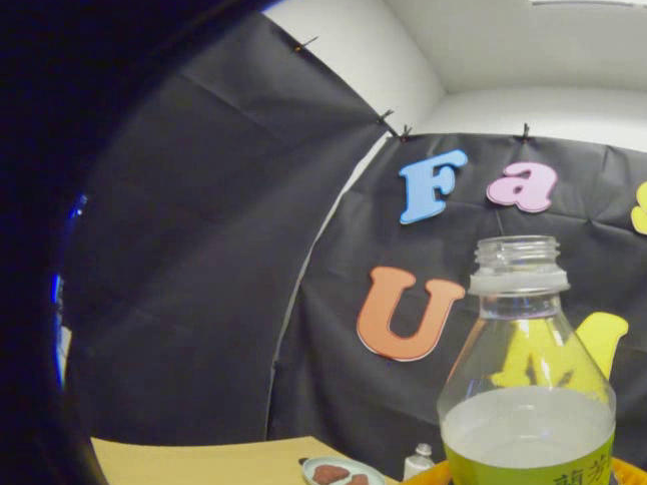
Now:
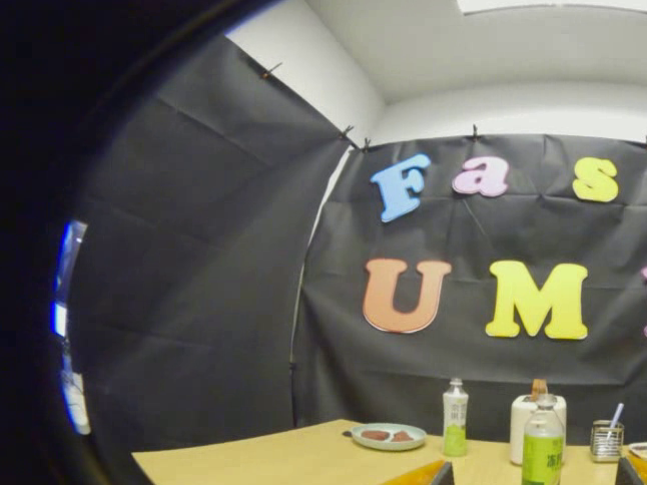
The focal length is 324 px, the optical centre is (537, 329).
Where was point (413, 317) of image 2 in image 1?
[409, 343]
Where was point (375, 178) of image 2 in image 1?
[403, 172]
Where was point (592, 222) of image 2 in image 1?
[646, 265]
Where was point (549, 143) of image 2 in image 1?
[611, 157]
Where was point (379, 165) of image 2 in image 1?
[411, 157]
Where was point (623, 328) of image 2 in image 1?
out of view
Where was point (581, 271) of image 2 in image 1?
[621, 325]
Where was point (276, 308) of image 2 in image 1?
[269, 304]
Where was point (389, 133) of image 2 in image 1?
[435, 124]
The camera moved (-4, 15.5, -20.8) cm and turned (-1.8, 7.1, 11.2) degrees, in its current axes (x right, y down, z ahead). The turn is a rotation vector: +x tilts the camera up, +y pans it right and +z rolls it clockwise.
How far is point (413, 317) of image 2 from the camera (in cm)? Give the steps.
Match in image 1: (409, 343)
Lens distortion: too large to triangulate
Estimated depth ≈ 103.5 cm
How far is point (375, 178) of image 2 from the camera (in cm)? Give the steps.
Match in image 1: (403, 172)
Lens distortion: too large to triangulate
Estimated depth ≈ 114.0 cm
